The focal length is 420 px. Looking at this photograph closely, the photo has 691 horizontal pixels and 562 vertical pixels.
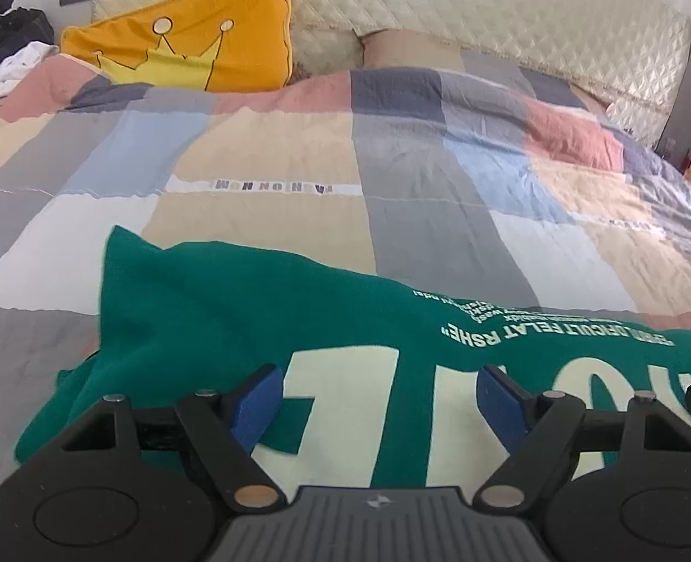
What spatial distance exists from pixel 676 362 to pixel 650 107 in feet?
4.008

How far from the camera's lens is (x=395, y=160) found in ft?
1.918

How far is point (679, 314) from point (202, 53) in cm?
97.6

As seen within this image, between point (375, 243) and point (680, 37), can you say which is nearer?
point (375, 243)

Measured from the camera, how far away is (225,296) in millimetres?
186

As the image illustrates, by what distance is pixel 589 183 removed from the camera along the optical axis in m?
0.674

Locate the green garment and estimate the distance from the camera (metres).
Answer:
(247,315), 0.184 metres

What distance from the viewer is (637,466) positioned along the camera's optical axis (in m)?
0.057

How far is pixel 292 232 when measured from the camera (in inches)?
16.54

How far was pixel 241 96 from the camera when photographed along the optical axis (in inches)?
27.48

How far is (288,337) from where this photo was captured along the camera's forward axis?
183 mm

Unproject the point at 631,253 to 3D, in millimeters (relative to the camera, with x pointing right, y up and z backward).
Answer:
(423, 40, -519)

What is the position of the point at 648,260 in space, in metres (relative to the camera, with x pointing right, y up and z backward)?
(0.454, 0.031, -0.511)

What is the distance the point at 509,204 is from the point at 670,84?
3.327 ft

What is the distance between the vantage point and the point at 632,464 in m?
0.058

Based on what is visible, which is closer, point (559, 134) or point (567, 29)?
point (559, 134)

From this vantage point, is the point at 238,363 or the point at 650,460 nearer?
the point at 650,460

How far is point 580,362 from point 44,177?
0.625 m
